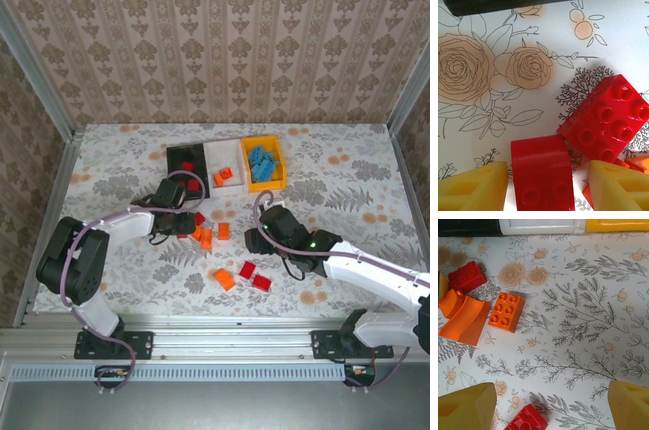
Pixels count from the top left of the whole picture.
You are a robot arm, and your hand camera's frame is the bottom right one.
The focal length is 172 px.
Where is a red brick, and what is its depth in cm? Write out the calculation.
Pixel: (468, 275)
Edge pixels: (459, 267), (472, 289)
Size in the image = √((472 − 459)² + (289 − 267)²) = 26 px
True size ≈ 3.7 cm
Depth = focal length × true size / size in the image = 172 × 3.7 / 26 = 24.5 cm
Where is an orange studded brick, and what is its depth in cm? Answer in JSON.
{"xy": [506, 311], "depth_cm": 22.2}
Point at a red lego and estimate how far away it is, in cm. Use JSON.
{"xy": [526, 419], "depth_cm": 18.2}
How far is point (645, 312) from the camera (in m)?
0.21
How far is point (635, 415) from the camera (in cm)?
6.6
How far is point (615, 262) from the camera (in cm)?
23.4
